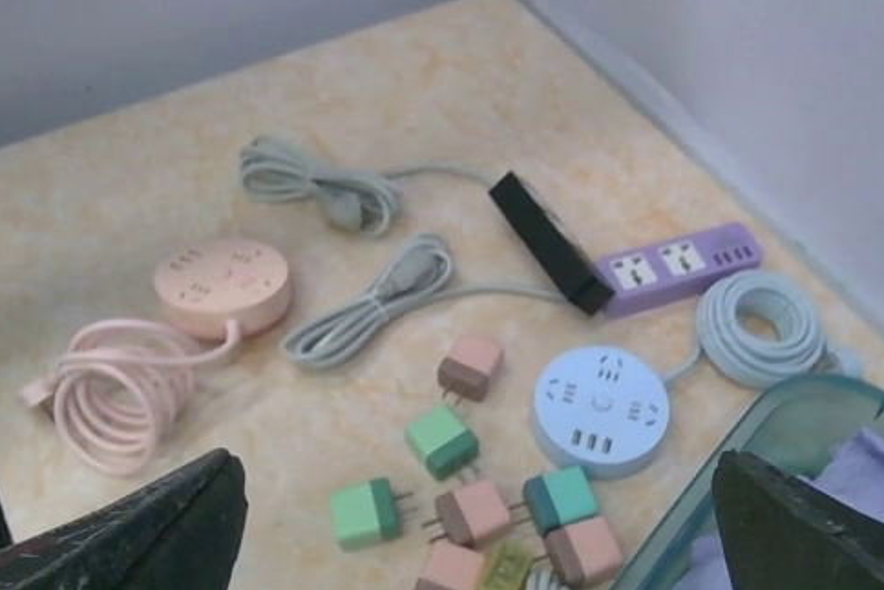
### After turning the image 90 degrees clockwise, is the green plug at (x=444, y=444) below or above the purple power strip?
above

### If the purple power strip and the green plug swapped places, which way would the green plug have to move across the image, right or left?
right

